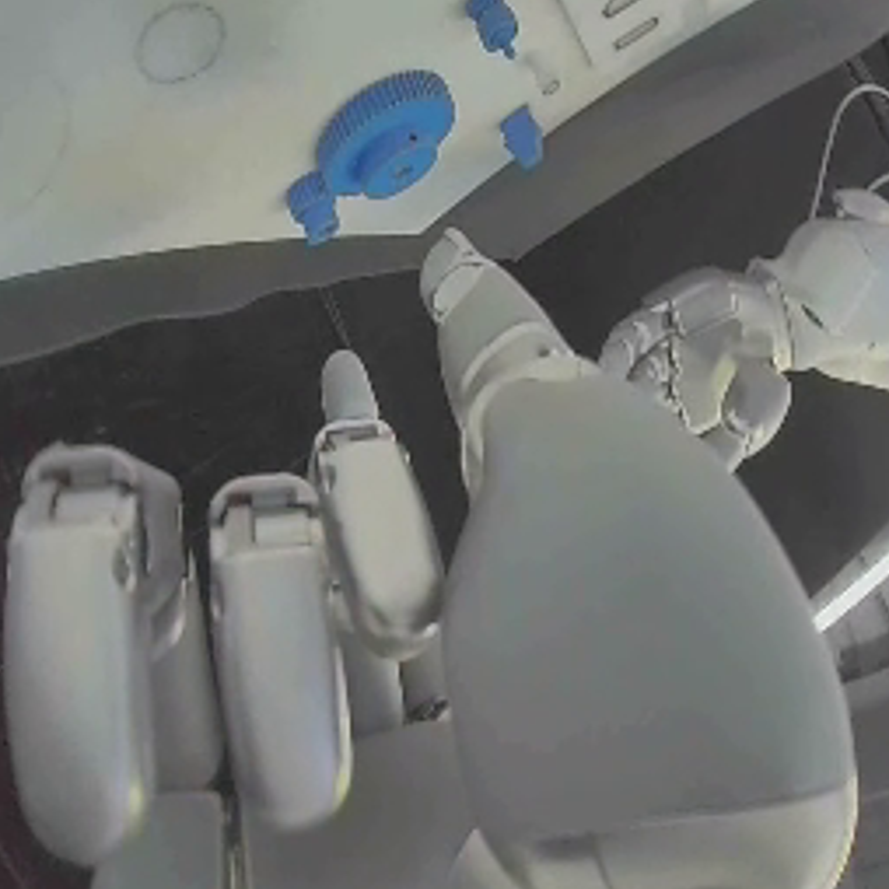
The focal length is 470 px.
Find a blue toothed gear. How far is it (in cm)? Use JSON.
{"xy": [386, 138], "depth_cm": 16.9}
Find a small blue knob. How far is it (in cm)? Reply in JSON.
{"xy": [498, 26], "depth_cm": 13.8}
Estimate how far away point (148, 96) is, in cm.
9.7
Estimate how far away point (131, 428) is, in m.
0.587
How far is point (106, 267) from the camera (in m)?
0.151
